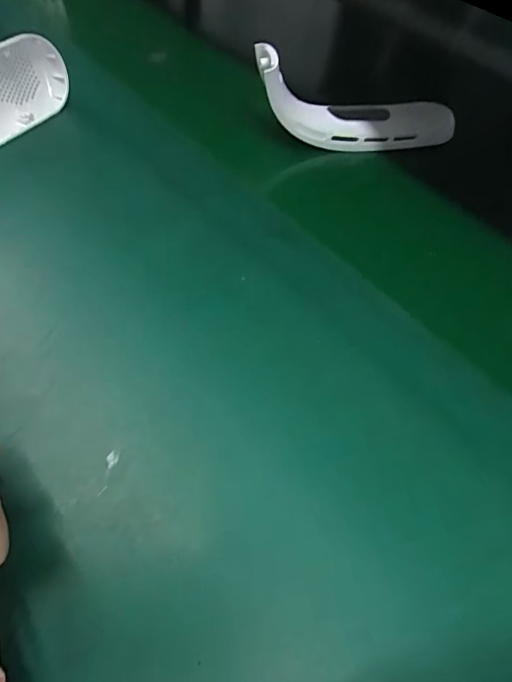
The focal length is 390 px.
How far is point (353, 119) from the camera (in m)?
0.325
